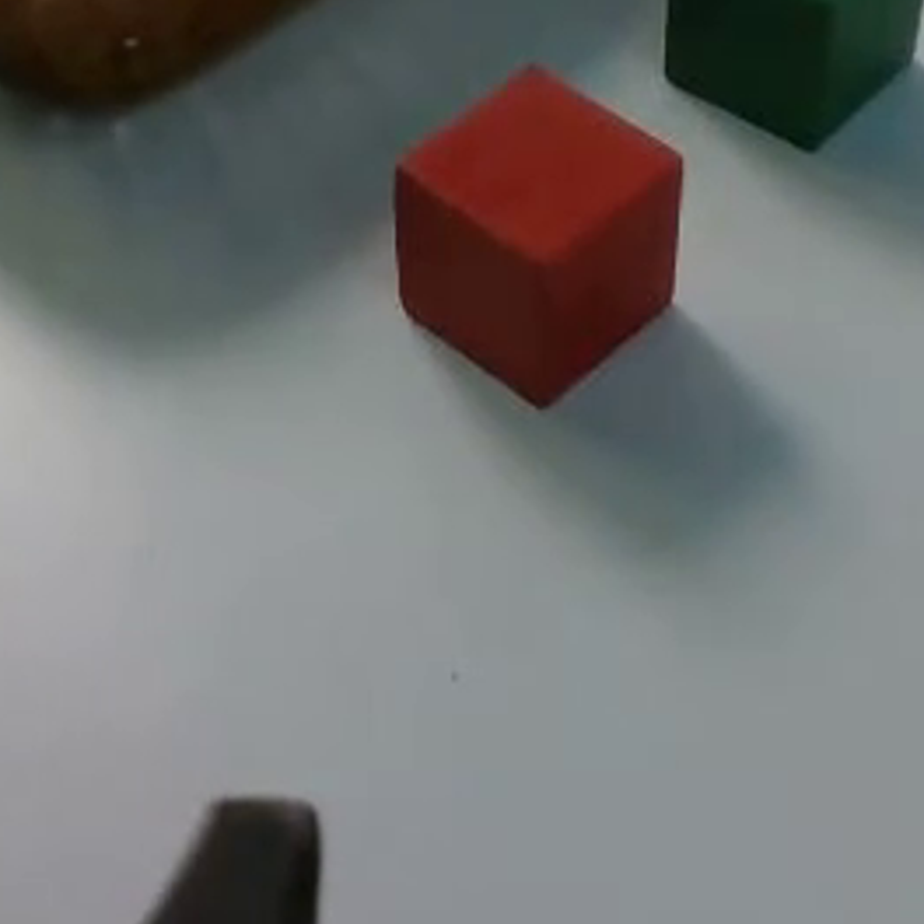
* **the red cube grip opening:** 7.2cm
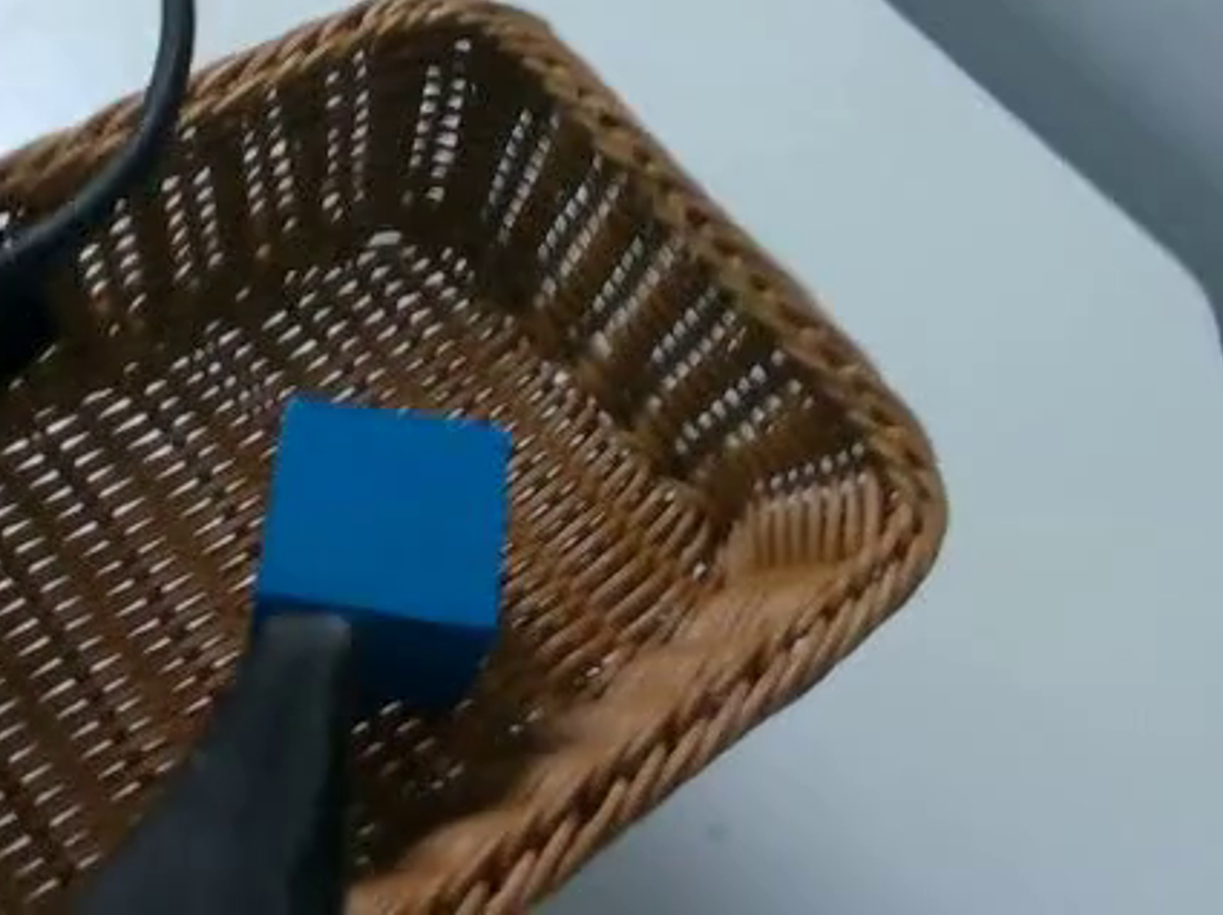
* **the blue cube grip opening:** 5.1cm
